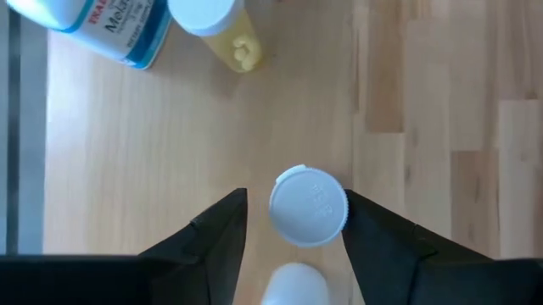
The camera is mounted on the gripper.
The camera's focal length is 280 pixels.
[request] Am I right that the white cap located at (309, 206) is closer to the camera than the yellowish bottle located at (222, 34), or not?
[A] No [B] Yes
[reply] [B] Yes
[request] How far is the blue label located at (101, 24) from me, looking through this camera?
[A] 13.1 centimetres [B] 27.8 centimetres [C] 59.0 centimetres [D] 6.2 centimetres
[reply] [A] 13.1 centimetres
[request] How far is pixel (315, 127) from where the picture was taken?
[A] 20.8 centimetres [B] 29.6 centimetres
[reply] [B] 29.6 centimetres
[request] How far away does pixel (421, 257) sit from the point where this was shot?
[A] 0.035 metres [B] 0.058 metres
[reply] [B] 0.058 metres
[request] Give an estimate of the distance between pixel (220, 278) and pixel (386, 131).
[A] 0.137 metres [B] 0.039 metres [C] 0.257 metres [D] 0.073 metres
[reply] [C] 0.257 metres
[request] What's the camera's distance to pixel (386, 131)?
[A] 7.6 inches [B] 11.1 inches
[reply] [B] 11.1 inches
